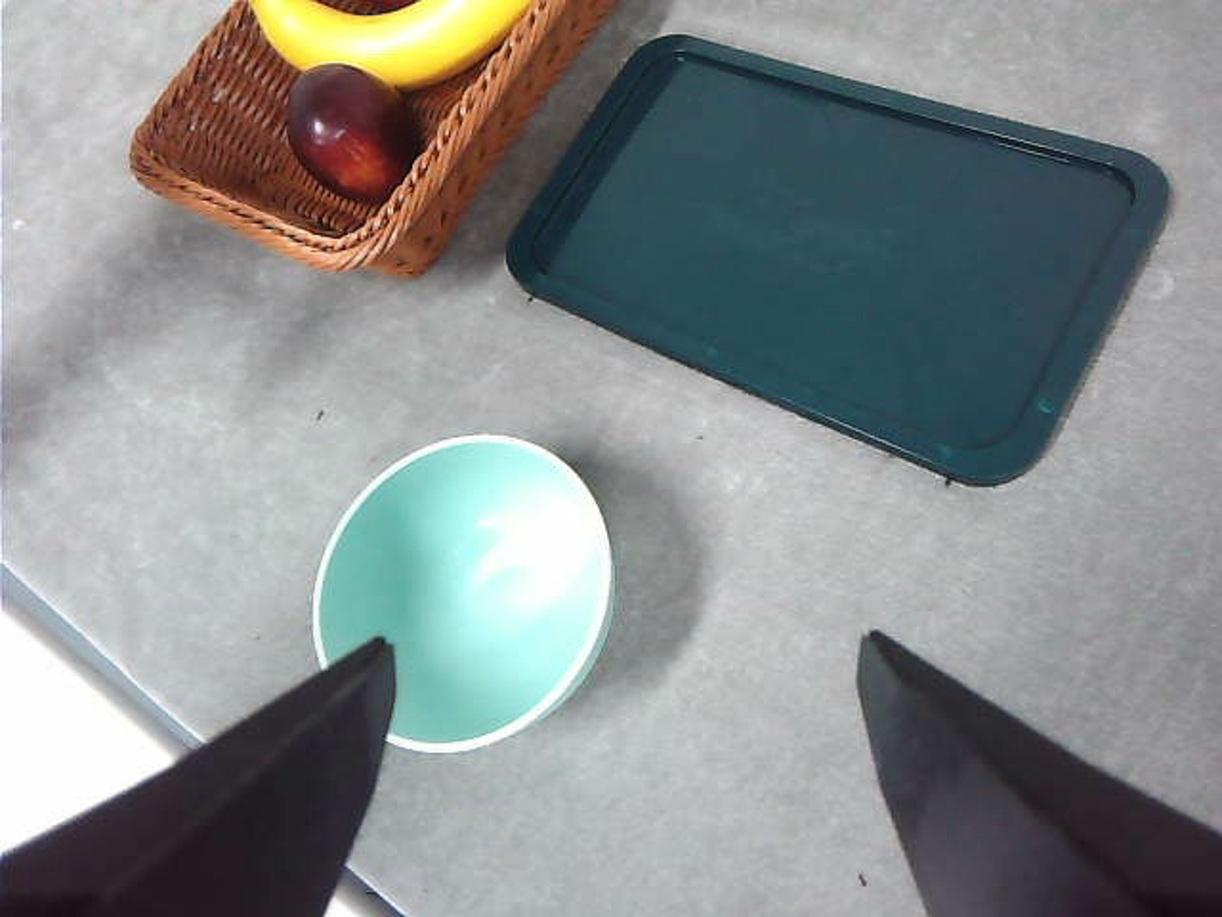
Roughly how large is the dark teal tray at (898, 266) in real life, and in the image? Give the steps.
Actual span: about 26.6 cm
Edges: (588, 121), (1100, 339)
Span in the image = sqrt((1100 - 588)^2 + (339 - 121)^2) = 556 px
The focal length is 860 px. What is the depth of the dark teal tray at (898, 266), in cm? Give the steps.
Depth = focal length * actual span / span in the image = 860 * 26.6 / 556 = 41.1 cm
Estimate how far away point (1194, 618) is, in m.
0.302
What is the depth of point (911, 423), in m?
0.350
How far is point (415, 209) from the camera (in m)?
0.392
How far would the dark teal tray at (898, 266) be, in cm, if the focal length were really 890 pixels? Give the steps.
Depth = focal length * actual span / span in the image = 890 * 26.6 / 556 = 42.6 cm
